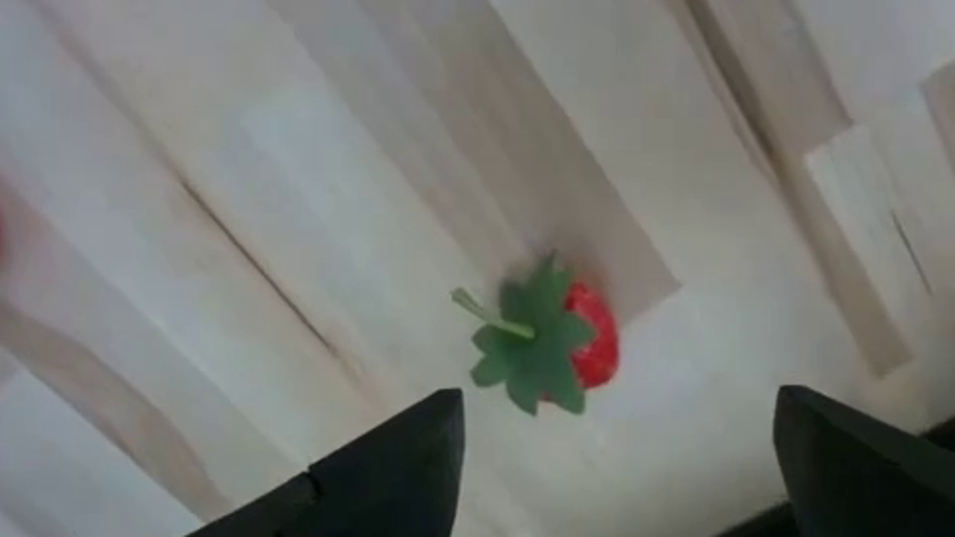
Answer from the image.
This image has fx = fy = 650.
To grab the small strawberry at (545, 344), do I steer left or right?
Going by the photo, left.

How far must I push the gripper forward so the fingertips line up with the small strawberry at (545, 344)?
Something like 72 mm.

